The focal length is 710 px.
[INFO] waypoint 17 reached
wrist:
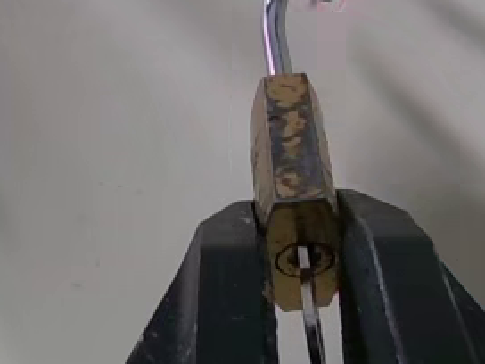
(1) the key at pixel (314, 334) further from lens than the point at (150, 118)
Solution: No
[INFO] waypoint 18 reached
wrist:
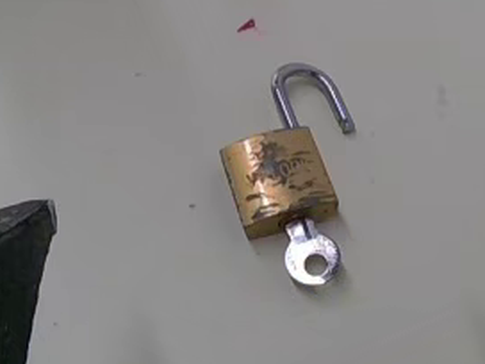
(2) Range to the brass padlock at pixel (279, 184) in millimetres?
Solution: 173 millimetres
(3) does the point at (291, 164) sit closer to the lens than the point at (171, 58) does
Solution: Yes
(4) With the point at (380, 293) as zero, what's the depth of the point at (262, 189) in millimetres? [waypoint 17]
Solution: 22 millimetres
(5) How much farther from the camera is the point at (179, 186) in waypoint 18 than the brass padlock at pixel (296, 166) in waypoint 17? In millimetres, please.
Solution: 100 millimetres
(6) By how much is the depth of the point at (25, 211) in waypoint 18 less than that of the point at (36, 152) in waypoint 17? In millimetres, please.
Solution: 93 millimetres
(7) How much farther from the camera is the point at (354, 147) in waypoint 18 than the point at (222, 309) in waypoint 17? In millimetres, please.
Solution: 126 millimetres
